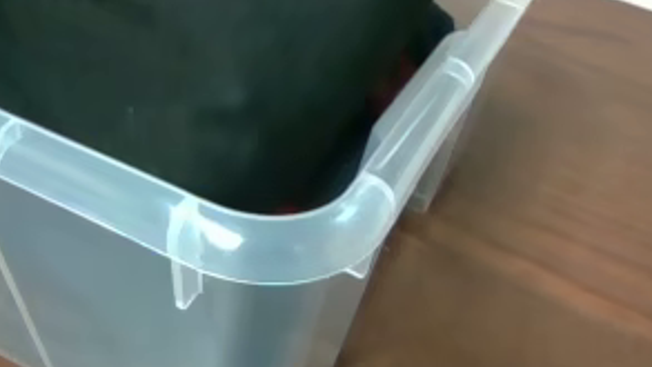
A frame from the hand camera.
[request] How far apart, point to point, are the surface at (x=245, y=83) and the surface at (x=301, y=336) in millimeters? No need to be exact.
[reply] 73
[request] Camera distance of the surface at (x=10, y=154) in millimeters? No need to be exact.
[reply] 146
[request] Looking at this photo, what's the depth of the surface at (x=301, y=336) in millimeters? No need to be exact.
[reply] 176
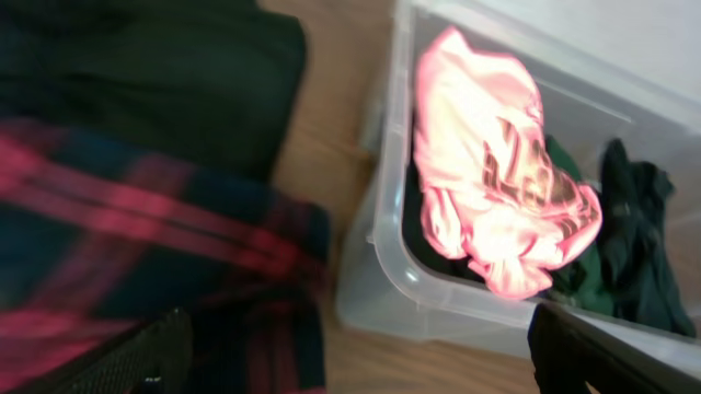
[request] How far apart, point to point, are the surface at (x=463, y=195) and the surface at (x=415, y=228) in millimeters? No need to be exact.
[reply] 44
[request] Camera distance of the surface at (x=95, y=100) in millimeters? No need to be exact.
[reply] 237
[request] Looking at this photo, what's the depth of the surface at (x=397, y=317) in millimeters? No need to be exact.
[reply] 237
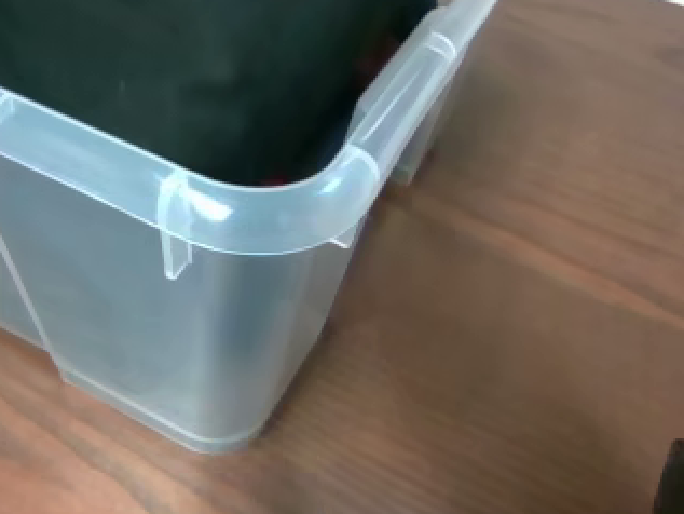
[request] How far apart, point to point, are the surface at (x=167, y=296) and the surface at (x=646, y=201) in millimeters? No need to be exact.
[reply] 290
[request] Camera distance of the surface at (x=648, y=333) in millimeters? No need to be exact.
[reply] 310
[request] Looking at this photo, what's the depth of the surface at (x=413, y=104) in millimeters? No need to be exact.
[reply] 165
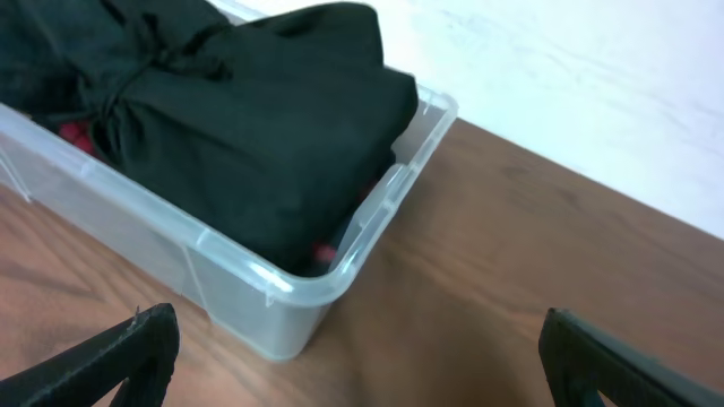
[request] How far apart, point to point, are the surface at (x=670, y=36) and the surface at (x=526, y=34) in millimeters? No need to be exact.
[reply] 165
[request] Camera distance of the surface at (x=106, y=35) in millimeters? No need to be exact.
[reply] 249
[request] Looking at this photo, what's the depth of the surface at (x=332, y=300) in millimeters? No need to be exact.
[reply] 182
